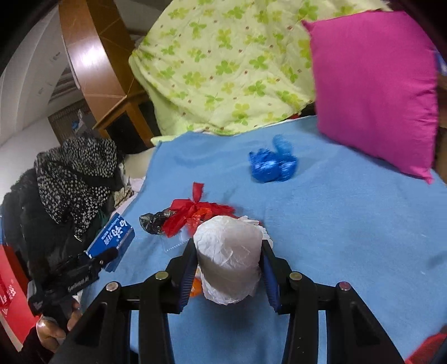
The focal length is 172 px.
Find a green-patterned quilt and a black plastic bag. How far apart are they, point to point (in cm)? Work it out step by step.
Green-patterned quilt: at (223, 64), depth ≈ 75.4 cm
Black plastic bag: at (154, 221), depth ≈ 37.0 cm
Gap across the image ≈ 81.5 cm
Depth gap = 75.4 - 37.0 = 38.4 cm
Total distance = sqrt(gap across the image^2 + depth gap^2) = sqrt(81.5^2 + 38.4^2) = 90.1 cm
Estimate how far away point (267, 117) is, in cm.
75.5
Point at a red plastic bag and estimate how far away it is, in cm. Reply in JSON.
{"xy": [195, 212], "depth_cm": 30.3}
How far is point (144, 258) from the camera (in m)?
0.342
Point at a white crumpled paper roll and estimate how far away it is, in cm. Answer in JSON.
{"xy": [229, 260], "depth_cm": 9.8}
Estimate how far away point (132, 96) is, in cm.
81.4
